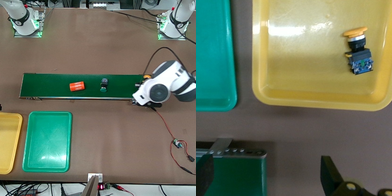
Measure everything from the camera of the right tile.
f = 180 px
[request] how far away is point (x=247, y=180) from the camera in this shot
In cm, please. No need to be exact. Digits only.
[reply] 35
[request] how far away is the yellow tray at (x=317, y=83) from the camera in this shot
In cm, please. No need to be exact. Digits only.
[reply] 37
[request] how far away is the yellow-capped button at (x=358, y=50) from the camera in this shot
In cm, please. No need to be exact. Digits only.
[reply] 33
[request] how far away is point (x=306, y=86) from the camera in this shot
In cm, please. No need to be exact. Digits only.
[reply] 37
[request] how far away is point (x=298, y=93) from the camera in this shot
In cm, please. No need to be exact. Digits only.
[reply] 37
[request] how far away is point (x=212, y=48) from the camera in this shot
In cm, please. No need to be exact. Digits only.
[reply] 34
